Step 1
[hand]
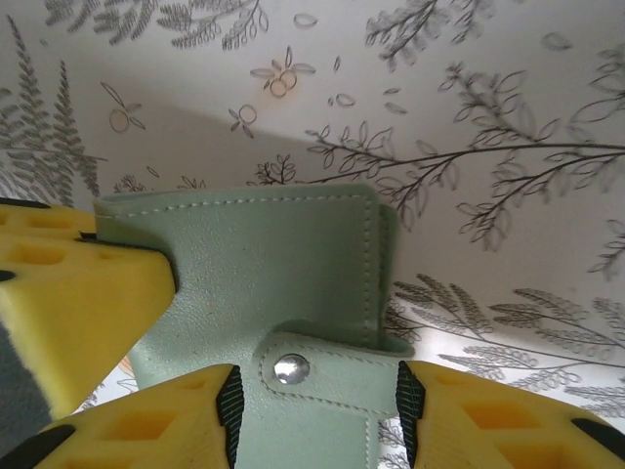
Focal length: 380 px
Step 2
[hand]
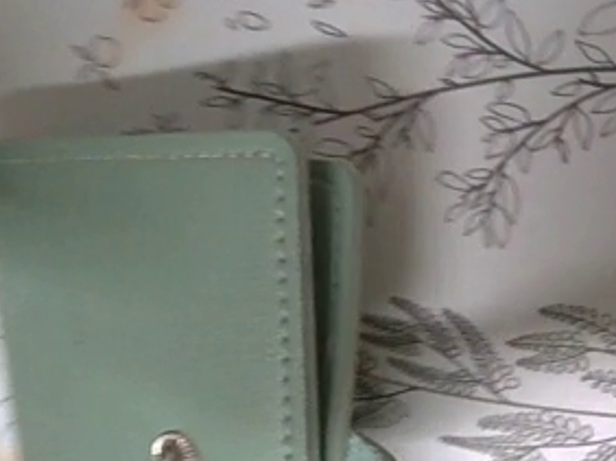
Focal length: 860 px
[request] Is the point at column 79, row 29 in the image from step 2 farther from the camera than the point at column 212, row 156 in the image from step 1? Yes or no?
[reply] yes
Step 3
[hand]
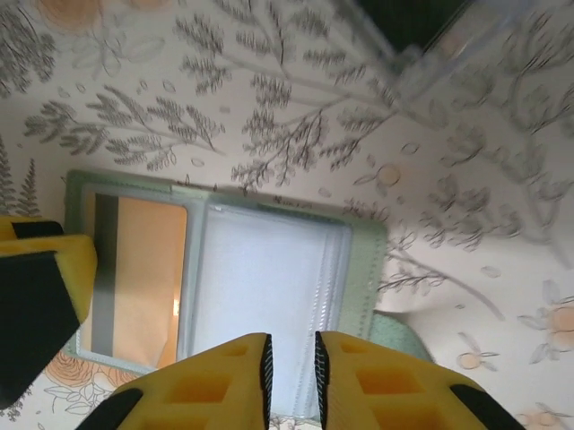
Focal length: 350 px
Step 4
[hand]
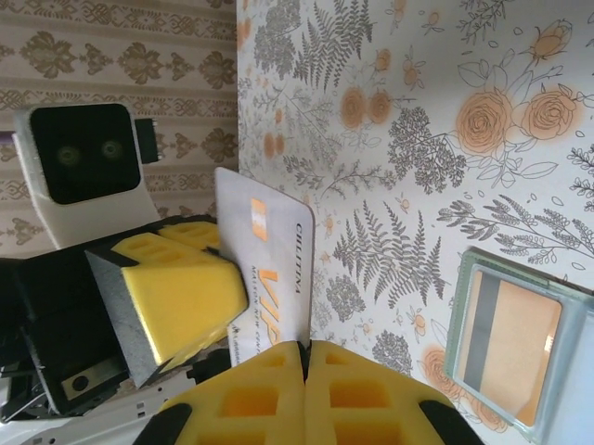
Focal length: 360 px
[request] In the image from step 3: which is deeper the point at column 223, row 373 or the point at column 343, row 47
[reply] the point at column 343, row 47
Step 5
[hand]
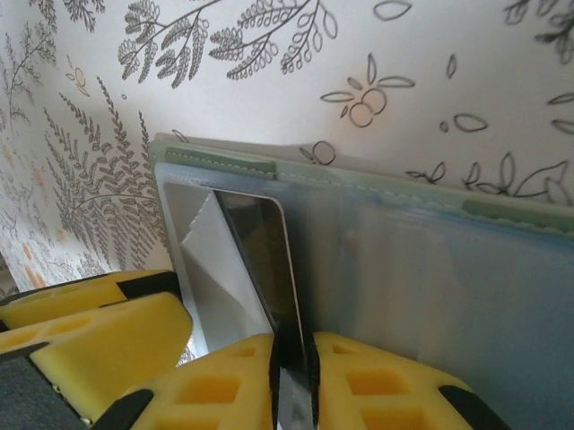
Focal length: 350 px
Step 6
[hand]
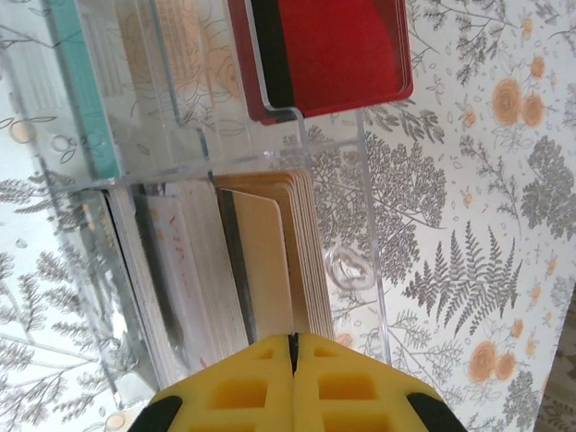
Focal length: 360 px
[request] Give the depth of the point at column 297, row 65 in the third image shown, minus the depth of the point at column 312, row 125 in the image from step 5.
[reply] 69 mm
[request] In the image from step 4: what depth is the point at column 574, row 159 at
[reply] 191 mm
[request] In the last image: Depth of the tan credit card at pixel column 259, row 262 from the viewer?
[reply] 114 mm
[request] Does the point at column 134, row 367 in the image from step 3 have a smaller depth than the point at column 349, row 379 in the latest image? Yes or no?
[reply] no
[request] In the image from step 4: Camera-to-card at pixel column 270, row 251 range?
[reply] 97 mm
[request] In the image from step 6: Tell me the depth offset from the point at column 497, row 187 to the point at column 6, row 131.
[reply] -167 mm
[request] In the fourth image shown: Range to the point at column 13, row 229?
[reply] 597 mm
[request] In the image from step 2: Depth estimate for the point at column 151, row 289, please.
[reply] 135 mm
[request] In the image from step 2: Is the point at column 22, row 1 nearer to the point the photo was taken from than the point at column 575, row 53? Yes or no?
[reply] no
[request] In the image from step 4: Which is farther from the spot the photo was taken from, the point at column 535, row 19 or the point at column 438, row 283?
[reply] the point at column 438, row 283
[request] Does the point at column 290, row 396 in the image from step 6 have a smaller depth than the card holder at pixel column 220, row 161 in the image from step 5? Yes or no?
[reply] yes
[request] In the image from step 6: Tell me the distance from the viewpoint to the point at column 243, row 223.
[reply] 116 mm
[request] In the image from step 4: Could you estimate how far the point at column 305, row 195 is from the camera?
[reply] 463 mm
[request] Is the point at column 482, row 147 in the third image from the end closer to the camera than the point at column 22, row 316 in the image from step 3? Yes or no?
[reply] no
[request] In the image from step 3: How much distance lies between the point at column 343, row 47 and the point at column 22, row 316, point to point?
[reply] 159 mm
